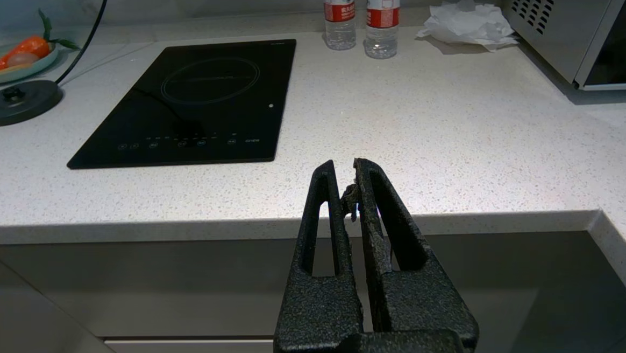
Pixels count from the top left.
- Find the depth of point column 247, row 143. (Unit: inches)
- approximately 20.7in
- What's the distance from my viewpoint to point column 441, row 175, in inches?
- approximately 17.5in
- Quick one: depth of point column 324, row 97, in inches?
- approximately 24.2in
